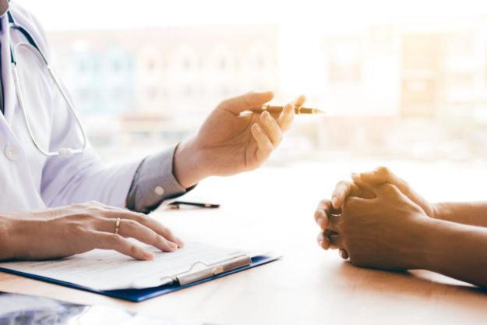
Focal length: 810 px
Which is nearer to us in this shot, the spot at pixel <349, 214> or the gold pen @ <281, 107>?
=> the spot at pixel <349, 214>
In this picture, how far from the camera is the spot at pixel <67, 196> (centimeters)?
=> approximately 114.2 cm
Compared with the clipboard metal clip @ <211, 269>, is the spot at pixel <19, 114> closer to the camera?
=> no
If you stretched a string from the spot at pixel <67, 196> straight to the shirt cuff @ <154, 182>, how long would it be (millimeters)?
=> approximately 146 mm
